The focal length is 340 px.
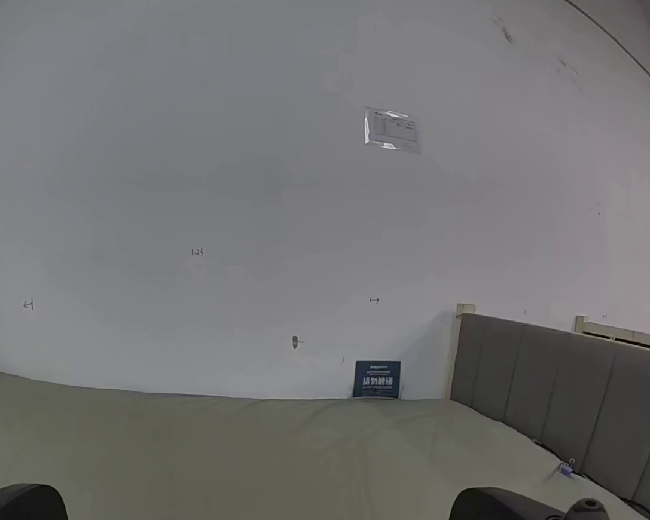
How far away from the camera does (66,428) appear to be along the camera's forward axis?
0.564 metres

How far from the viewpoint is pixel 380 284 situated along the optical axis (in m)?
1.194

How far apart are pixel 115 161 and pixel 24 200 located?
39.1 centimetres

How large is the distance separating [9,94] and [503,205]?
6.894 feet

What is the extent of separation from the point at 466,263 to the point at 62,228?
1.496m

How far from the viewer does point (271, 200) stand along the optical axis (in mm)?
1120

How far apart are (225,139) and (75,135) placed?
1.831ft

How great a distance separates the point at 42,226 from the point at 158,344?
61.3cm

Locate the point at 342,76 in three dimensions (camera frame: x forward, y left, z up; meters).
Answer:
(1.215, -0.092, 0.710)

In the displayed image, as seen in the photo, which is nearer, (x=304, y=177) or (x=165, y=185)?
(x=165, y=185)

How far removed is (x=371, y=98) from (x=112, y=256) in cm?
109.7

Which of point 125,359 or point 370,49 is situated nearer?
point 125,359

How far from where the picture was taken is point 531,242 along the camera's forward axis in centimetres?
138.4

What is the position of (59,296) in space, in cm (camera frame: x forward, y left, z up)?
(91.7, 90.1, -8.9)

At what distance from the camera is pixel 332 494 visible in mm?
498

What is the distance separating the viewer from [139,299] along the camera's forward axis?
990 millimetres

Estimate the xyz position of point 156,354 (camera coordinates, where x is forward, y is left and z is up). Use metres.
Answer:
(0.988, 0.549, -0.300)

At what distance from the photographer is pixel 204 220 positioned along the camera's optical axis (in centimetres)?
106.2

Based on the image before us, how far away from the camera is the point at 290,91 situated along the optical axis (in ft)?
3.808

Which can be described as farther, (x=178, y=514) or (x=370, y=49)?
(x=370, y=49)

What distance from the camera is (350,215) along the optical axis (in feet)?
3.883
